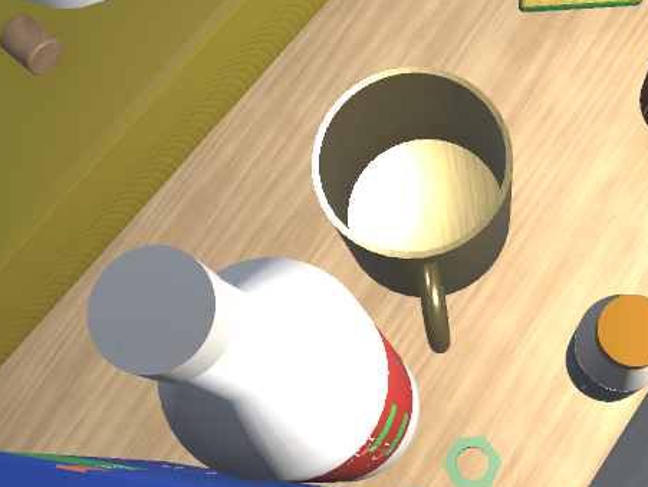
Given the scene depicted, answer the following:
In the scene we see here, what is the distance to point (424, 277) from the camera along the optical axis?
439 mm

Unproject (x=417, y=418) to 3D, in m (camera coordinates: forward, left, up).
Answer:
(0.503, -0.048, -0.090)

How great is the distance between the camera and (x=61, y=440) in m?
0.537

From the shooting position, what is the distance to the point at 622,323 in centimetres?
39.7

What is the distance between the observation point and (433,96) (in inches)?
18.72

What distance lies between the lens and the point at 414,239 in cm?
52.6

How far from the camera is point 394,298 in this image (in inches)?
20.63

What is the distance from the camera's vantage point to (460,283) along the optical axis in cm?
50.3

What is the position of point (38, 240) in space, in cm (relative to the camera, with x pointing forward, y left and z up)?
(49.7, 14.0, 0.2)

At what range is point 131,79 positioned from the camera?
0.578 m

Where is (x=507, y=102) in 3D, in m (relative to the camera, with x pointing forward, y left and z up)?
(0.539, -0.102, 0.078)

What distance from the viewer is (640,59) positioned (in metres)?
0.532
